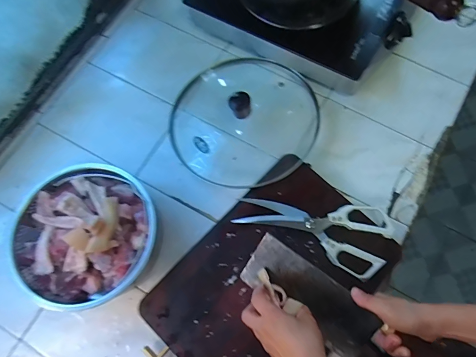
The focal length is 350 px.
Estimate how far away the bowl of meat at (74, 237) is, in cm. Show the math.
Opposite edges: (10, 236), (156, 236)
Real span parallel to the image plane ≈ 22.5 cm
Span in the image = 156 − 10 = 146 px
Depth = focal length × real span ÷ span in the image = 350 × 22.5 ÷ 146 = 53.9 cm
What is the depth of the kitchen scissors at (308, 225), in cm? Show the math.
Opposite edges: (241, 199), (385, 264)
Real span parallel to the image plane ≈ 24.9 cm
Span in the image = √((385 − 241)² + (264 − 199)²) = 158 px
Depth = focal length × real span ÷ span in the image = 350 × 24.9 ÷ 158 = 55.2 cm
